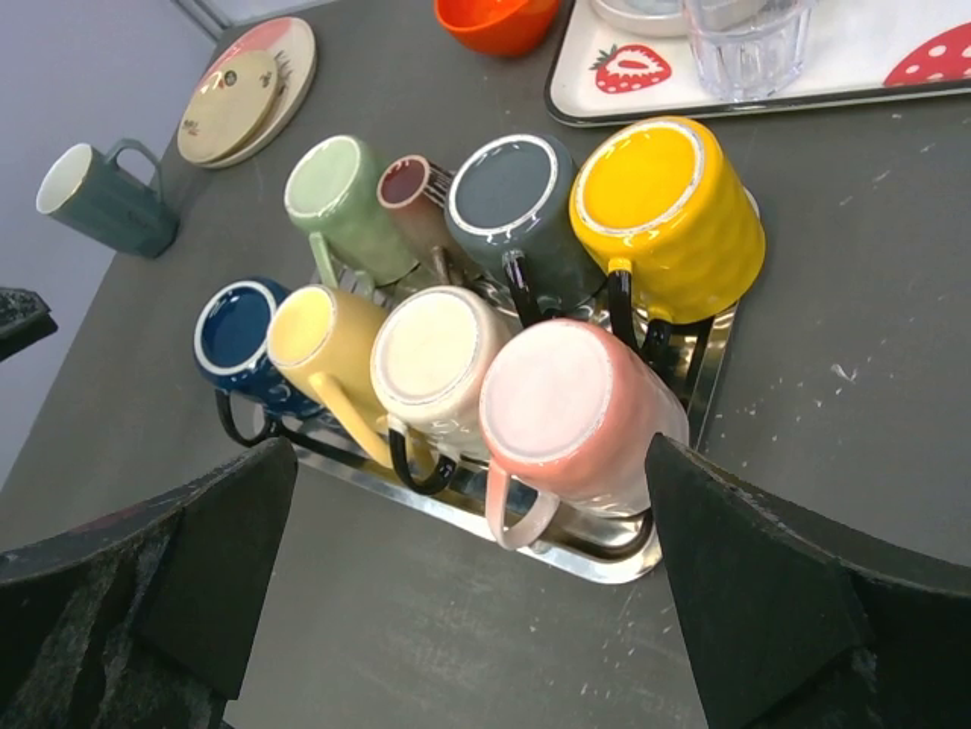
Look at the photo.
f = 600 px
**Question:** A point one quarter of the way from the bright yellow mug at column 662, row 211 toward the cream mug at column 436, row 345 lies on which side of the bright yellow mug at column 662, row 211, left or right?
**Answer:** left

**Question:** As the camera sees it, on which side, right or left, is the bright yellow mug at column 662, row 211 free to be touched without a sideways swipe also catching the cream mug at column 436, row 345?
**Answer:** right

